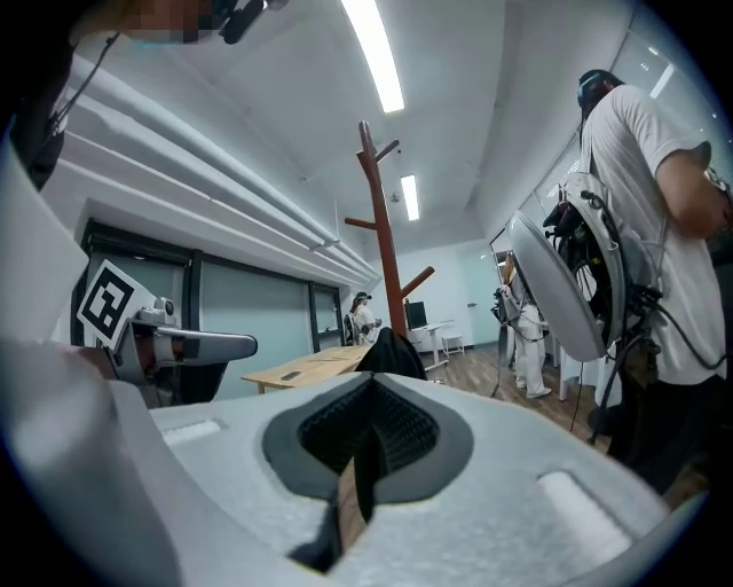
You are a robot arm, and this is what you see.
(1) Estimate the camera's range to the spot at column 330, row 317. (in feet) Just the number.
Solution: 10.8
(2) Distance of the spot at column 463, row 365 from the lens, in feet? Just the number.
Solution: 9.3
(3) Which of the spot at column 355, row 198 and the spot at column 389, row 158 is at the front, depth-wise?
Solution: spot at column 389, row 158
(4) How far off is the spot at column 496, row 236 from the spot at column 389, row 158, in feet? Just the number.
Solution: 9.4
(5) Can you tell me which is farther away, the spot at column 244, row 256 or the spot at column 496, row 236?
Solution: spot at column 496, row 236
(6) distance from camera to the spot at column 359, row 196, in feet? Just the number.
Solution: 10.4
